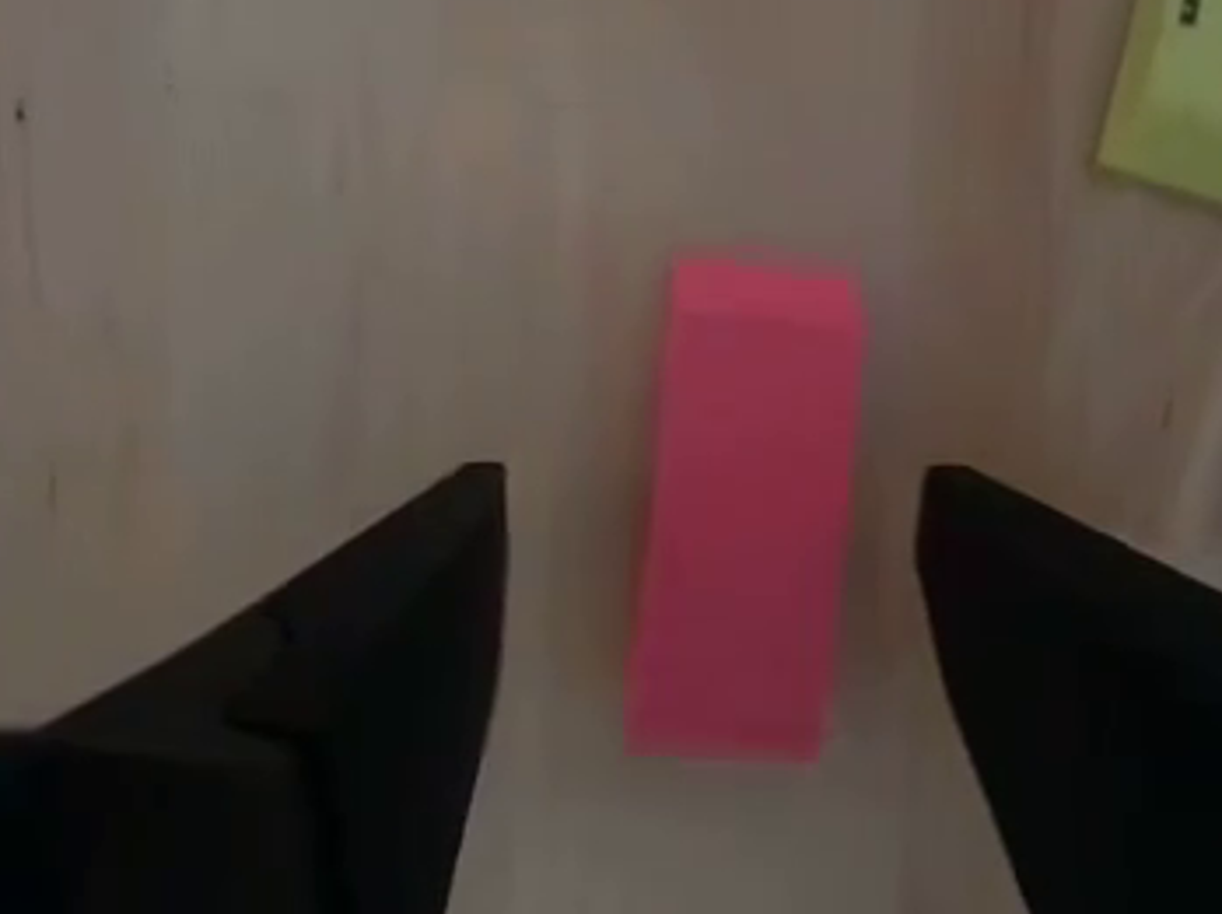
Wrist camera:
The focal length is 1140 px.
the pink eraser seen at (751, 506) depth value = 0.111 m
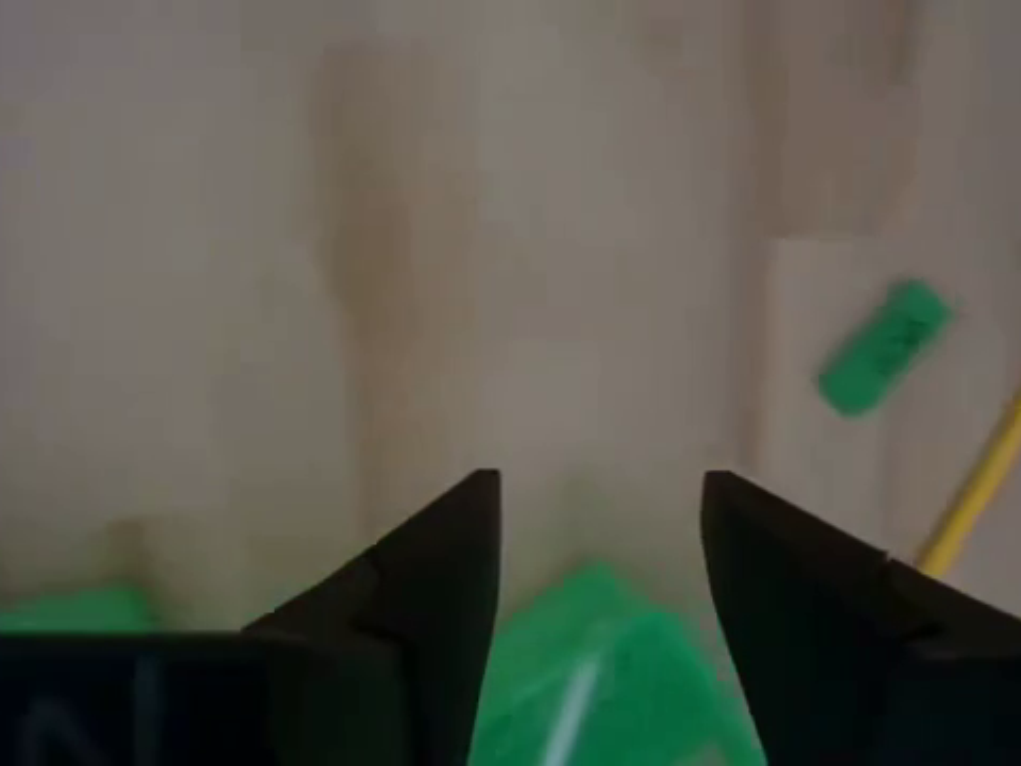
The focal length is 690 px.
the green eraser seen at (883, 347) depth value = 0.238 m
